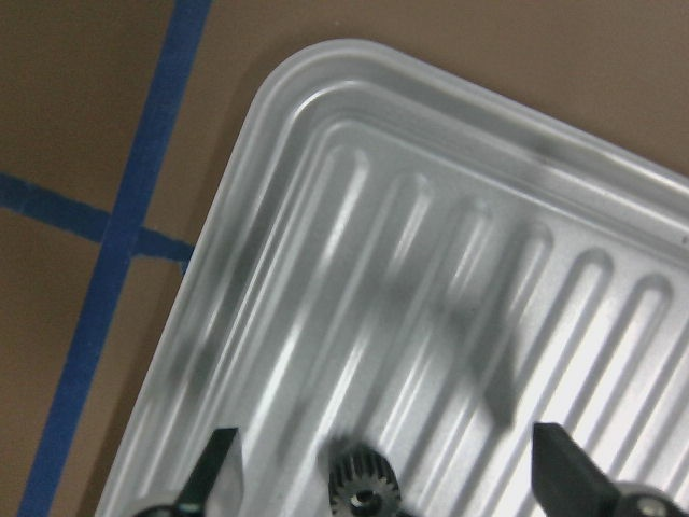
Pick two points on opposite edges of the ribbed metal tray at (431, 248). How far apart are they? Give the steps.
True size ≈ 12.7 cm
Edges: (392, 50), (392, 466)
Size in pixels = 466 − 50 = 416 px
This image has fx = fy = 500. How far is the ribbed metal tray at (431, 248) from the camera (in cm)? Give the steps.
Depth = focal length × true size / size in pixels = 500 × 12.7 / 416 = 15.3 cm
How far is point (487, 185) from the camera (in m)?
0.15
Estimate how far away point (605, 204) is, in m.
0.15
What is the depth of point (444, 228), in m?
0.15
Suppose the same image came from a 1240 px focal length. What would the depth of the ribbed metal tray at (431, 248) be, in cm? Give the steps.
Depth = focal length × true size / size in pixels = 1240 × 12.7 / 416 = 37.9 cm
